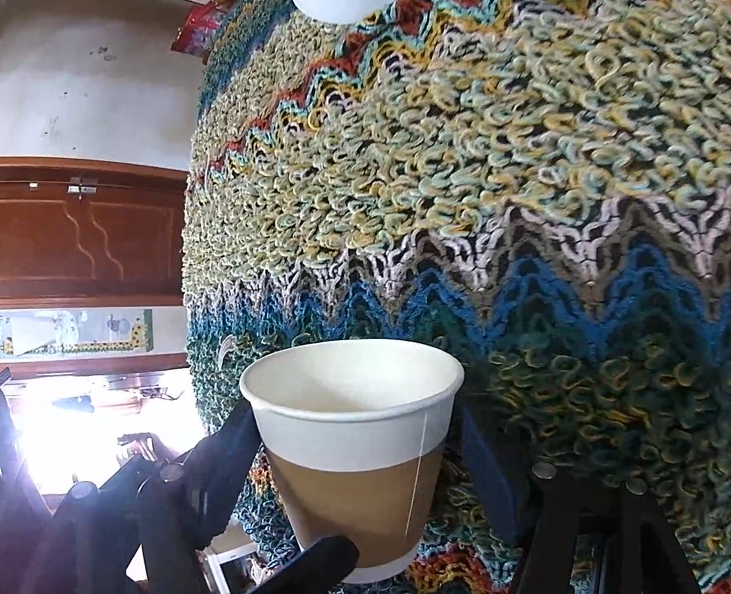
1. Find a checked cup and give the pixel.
The camera can't see the checked cup from here.
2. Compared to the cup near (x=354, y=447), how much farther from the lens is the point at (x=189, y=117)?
Approx. 1.791 m.
